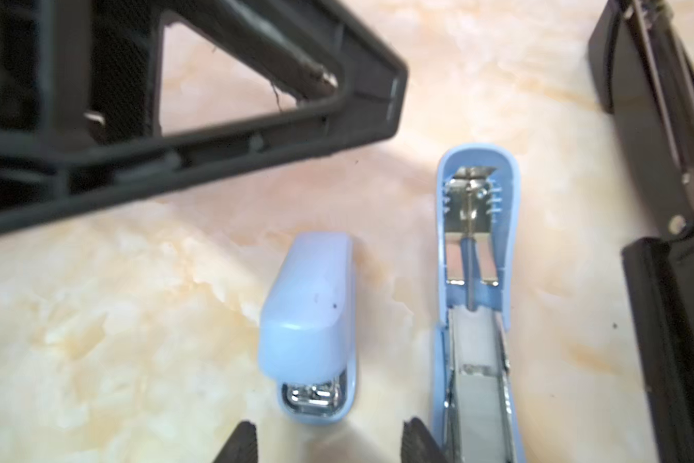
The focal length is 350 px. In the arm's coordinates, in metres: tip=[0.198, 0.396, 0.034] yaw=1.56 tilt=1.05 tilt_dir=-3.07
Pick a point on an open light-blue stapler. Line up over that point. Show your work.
Open light-blue stapler: at (474, 262)
Where the gripper would land: (334, 447)
Error right in the picture ≈ 0.053 m
Error up in the picture ≈ 0.051 m
Picture right, in the arm's axes = (cos(yaw), sin(yaw)) = (cos(1.56), sin(1.56)) = (0.011, 1.000)
Picture up, in the arm's axes = (-sin(yaw), cos(yaw)) = (-1.000, 0.011)
Move = error right × picture right + error up × picture up = 0.053 × (0.011, 1.000) + 0.051 × (-1.000, 0.011) = (-0.050, 0.054) m
Goal = tip + move = (0.198, 0.396) + (-0.050, 0.054) = (0.148, 0.450) m
Length of the move = √((-0.050)² + 0.054²) = 0.074 m
Already lined up (within 0.02 m)? 0.074 ≥ 0.02, so no
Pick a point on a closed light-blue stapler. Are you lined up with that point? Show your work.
Closed light-blue stapler: at (311, 326)
Where the gripper would land: (334, 447)
Error right in the picture ≈ 0.001 m
Error up in the picture ≈ 0.021 m
Picture right, in the arm's axes = (cos(yaw), sin(yaw)) = (cos(1.56), sin(1.56)) = (0.011, 1.000)
Picture up, in the arm's axes = (-sin(yaw), cos(yaw)) = (-1.000, 0.011)
Move = error right × picture right + error up × picture up = 0.001 × (0.011, 1.000) + 0.021 × (-1.000, 0.011) = (-0.021, 0.001) m
Goal = tip + move = (0.198, 0.396) + (-0.021, 0.001) = (0.177, 0.397) m
Length of the move = √((-0.021)² + 0.001²) = 0.021 m
Lined up (within 0.02 m)? 0.021 ≥ 0.02, so no
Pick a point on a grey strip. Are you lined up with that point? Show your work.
Grey strip: at (486, 413)
Where the gripper would land: (334, 447)
Error right in the picture ≈ 0.048 m
Error up in the picture ≈ 0.007 m
Picture right, in the arm's axes = (cos(yaw), sin(yaw)) = (cos(1.56), sin(1.56)) = (0.011, 1.000)
Picture up, in the arm's axes = (-sin(yaw), cos(yaw)) = (-1.000, 0.011)
Move = error right × picture right + error up × picture up = 0.048 × (0.011, 1.000) + 0.007 × (-1.000, 0.011) = (-0.006, 0.048) m
Goal = tip + move = (0.198, 0.396) + (-0.006, 0.048) = (0.192, 0.444) m
Length of the move = √((-0.006)² + 0.048²) = 0.048 m
Lined up (within 0.02 m)? 0.048 ≥ 0.02, so no
